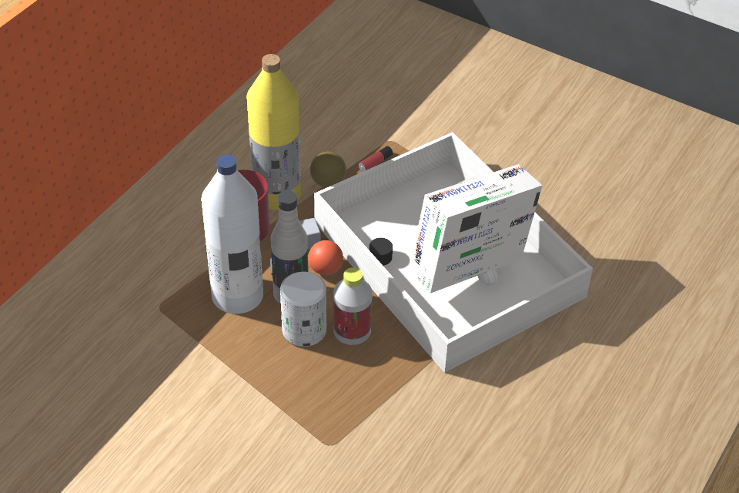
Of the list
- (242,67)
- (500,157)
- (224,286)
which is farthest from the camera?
(242,67)

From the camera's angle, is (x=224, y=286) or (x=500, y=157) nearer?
(x=224, y=286)

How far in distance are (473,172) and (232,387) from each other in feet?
2.03

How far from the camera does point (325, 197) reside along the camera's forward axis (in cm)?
227.6

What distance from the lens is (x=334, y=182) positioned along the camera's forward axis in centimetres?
234.5

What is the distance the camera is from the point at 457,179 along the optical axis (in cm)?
239.7

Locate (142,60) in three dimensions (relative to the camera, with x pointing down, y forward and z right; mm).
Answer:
(-341, 2360, -417)

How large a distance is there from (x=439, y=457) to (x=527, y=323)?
11.85 inches

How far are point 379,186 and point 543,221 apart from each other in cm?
31.3

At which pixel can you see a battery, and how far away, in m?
(376, 159), 2.406 m

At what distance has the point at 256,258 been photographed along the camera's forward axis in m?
2.10

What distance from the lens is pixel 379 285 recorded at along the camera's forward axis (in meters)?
2.18

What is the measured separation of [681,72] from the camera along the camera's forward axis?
8.260ft

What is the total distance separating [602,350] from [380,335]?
36.8 cm

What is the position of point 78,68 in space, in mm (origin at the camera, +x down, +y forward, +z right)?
(-305, 2205, -498)

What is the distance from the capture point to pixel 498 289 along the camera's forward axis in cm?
221.4

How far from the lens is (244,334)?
2.14 metres

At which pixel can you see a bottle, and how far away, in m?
[352, 308], 2.060 m
